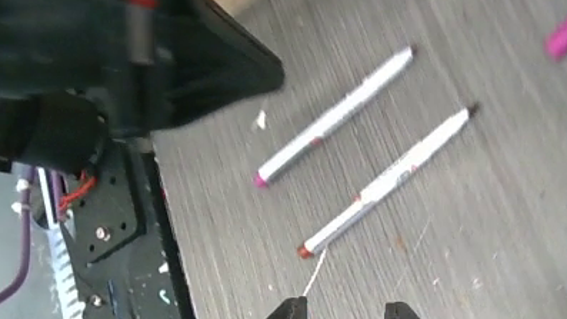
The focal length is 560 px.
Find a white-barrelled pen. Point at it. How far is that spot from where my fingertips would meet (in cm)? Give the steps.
Where the fingertips would meet: pixel (344, 312), depth ~ 14.9 cm
White-barrelled pen: pixel (339, 113), depth ~ 34.9 cm
Forward = object depth - fingertip depth = 34.9 - 14.9 = 20.0 cm
Right of the fingertips ~ -0.6 cm
Down from the fingertips ~ -9.9 cm
Total distance = sqrt(forward**2 + right**2 + down**2) = sqrt(20.0**2 + (-0.6)**2 + (-9.9)**2) = 22.3 cm
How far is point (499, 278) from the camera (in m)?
0.29
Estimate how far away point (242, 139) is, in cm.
38.8
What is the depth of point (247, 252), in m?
0.38
